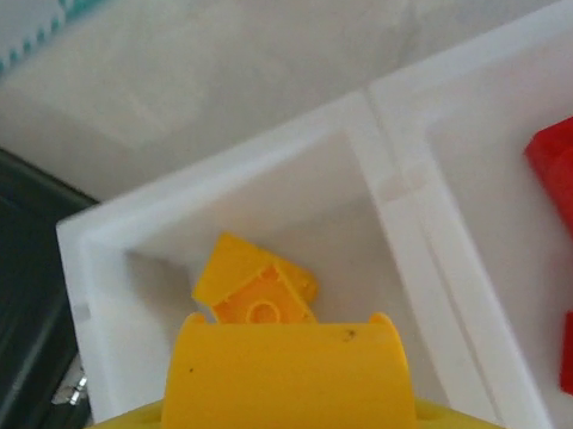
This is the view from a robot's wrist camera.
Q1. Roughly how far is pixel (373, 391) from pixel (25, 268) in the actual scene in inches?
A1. 6.8

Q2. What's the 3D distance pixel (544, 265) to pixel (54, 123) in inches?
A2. 10.9

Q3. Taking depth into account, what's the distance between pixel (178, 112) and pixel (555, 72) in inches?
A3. 7.2

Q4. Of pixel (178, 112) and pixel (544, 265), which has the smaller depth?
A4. pixel (544, 265)

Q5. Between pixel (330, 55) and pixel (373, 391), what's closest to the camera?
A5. pixel (373, 391)

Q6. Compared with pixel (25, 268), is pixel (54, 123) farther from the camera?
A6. yes

